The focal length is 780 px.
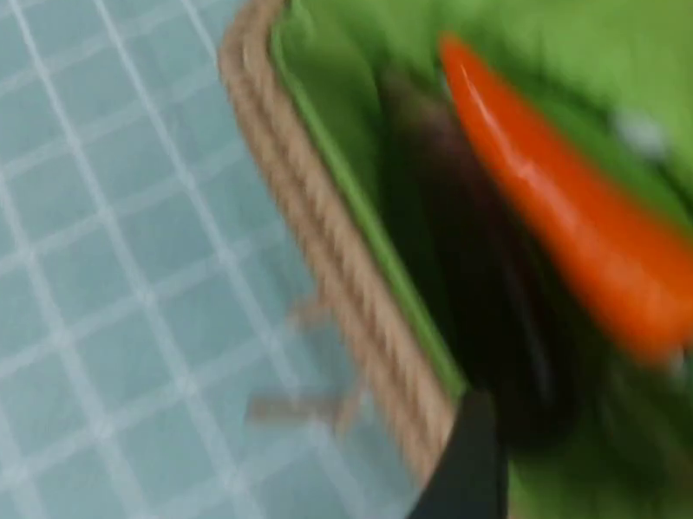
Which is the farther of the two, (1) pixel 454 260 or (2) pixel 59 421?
(2) pixel 59 421

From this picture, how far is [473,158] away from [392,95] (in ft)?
0.129

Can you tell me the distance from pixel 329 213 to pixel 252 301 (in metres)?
0.134

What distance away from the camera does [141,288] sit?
38.1 cm

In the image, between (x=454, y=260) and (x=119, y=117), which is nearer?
(x=454, y=260)

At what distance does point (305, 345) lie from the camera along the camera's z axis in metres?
0.359

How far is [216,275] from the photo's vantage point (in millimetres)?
378

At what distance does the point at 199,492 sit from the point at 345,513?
2.51 inches

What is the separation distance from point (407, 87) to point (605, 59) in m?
0.079

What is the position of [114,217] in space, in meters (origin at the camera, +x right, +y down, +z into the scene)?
(-0.112, -0.021, 0.398)

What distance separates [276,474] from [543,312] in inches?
5.70

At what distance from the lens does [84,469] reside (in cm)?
35.6

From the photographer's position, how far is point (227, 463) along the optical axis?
0.347m

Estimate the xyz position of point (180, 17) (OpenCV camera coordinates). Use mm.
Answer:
(-89, -131, 439)

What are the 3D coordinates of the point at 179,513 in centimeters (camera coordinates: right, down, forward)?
(-7.0, 10.8, 34.3)

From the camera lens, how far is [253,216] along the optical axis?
1.267 feet

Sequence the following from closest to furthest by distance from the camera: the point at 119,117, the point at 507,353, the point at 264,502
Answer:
the point at 507,353, the point at 264,502, the point at 119,117

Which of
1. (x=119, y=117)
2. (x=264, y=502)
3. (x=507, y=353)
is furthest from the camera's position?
(x=119, y=117)

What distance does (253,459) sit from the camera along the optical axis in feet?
1.133

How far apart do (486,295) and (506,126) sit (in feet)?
0.222

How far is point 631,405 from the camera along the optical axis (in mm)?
268

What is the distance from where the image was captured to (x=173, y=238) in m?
0.389

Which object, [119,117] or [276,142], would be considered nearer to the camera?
[276,142]
